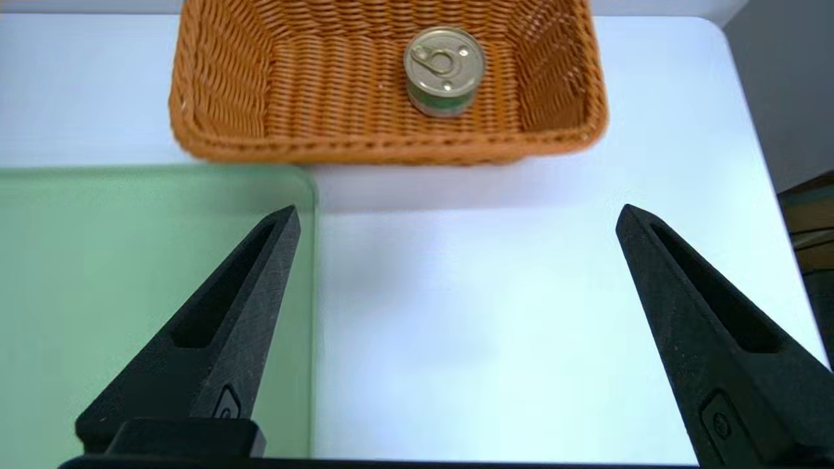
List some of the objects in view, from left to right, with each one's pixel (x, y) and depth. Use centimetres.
- green tray: [94, 262], 32.6 cm
- brown wicker basket: [294, 81], 37.5 cm
- small tin can: [444, 66], 35.1 cm

